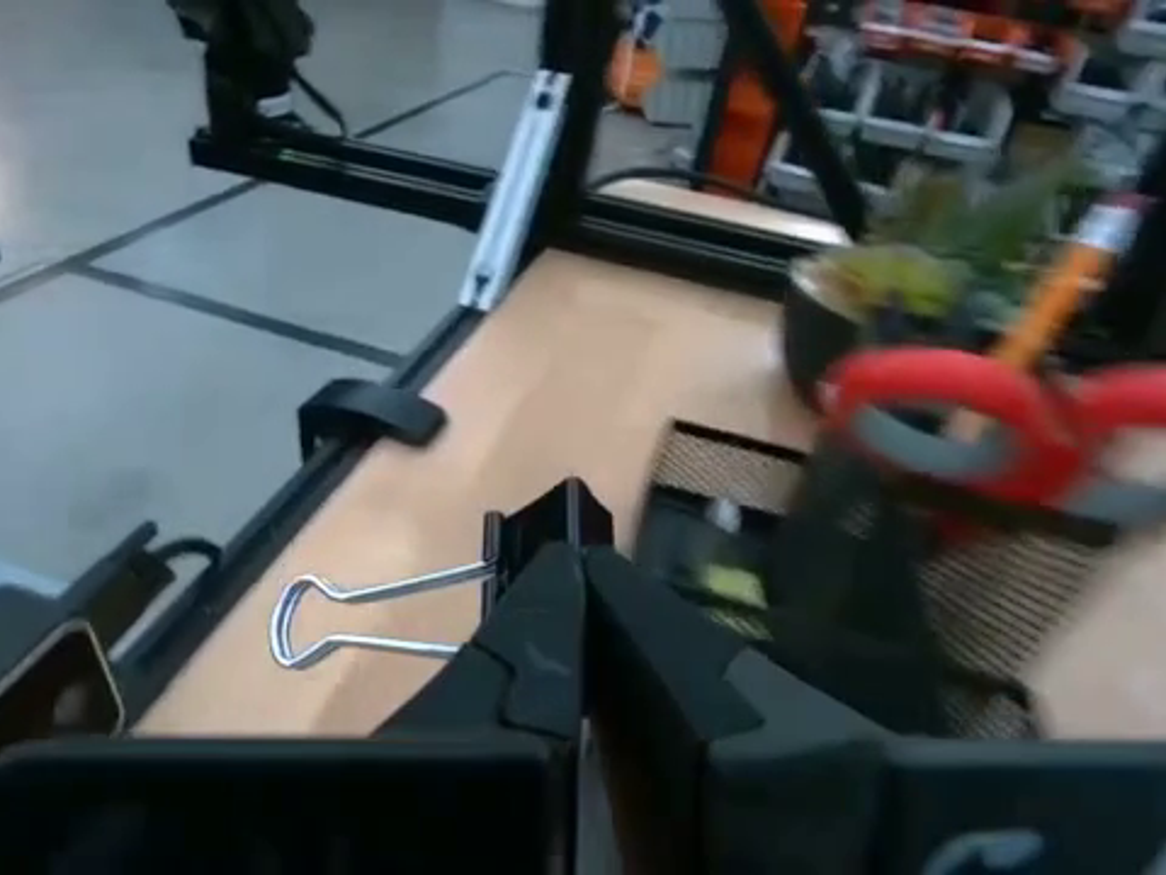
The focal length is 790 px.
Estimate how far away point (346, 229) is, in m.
2.56
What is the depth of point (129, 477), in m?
1.51
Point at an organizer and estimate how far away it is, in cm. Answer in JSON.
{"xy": [919, 657], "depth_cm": 20.4}
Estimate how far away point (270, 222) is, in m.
2.56
